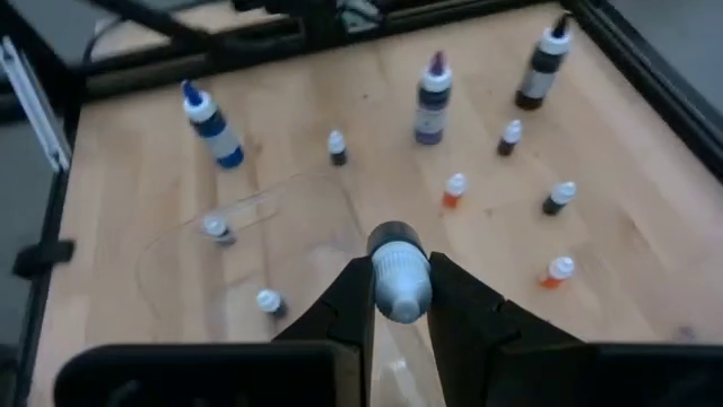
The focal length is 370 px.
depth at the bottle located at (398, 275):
3.6 in
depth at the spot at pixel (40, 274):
15.4 in
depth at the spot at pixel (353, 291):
3.1 in
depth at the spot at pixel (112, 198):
17.1 in
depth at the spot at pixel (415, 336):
13.1 in
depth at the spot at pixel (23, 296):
14.9 in
